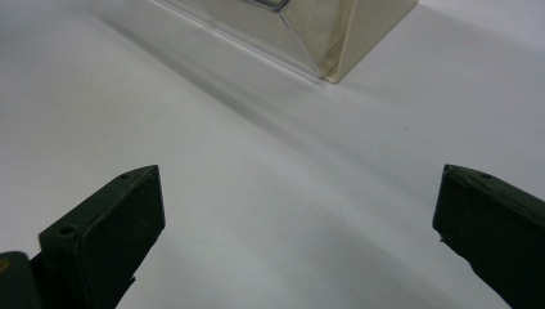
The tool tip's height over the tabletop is 51 mm.
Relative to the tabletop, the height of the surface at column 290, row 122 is 0 mm.
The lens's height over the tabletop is 150 mm.
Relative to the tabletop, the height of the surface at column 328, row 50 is 26 mm.
